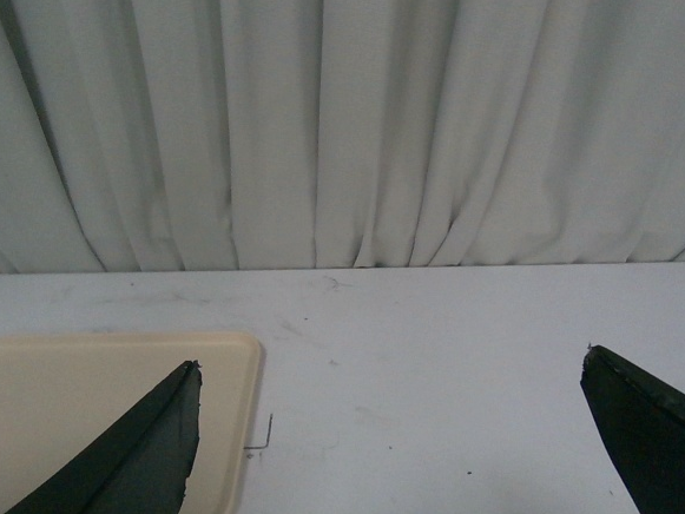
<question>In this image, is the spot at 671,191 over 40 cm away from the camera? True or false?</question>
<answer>true</answer>
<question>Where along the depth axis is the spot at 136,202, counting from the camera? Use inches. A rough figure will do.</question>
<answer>21 in</answer>
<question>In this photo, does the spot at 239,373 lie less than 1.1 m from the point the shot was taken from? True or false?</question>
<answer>true</answer>
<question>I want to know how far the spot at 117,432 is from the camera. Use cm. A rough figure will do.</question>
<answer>8 cm</answer>
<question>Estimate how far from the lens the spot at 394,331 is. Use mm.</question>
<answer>516 mm</answer>
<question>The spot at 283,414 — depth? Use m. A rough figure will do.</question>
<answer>0.42 m</answer>
